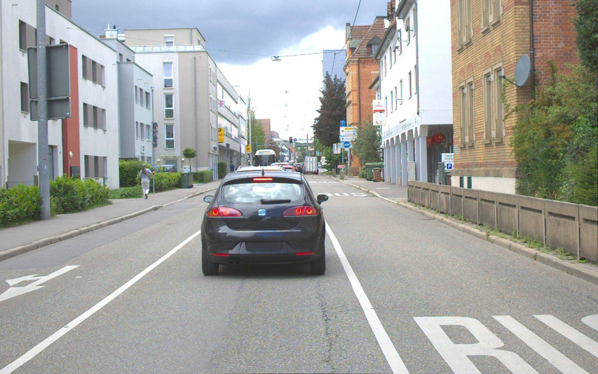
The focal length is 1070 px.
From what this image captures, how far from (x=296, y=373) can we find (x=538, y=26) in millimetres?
21254

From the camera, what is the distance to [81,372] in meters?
8.21

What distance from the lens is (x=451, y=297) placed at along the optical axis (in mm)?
12457

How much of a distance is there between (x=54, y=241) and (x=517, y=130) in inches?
517

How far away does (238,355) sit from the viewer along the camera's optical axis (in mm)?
8805

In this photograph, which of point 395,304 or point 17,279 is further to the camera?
point 17,279

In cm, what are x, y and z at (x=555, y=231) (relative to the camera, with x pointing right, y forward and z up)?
(422, 1741, -78)

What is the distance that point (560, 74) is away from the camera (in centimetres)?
2438

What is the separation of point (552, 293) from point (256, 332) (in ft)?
14.7

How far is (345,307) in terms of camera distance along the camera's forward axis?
11631 millimetres

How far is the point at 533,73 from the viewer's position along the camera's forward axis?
2724 centimetres

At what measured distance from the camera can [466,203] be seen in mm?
27027

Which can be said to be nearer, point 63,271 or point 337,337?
point 337,337

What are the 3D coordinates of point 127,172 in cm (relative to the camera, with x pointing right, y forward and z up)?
(-1162, 7337, 74)

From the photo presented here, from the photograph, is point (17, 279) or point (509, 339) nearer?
point (509, 339)

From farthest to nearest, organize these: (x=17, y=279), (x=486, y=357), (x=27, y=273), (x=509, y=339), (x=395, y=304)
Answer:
(x=27, y=273)
(x=17, y=279)
(x=395, y=304)
(x=509, y=339)
(x=486, y=357)

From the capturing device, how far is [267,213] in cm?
1397

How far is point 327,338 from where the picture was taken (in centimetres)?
964

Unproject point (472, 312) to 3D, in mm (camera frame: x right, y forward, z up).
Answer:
(1850, 11263, -1354)

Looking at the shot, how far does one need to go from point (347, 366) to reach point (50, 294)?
245 inches

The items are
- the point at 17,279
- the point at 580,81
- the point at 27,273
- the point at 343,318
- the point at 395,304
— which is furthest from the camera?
the point at 580,81

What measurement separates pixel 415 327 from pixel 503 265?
618 cm

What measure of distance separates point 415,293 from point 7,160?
3440 centimetres
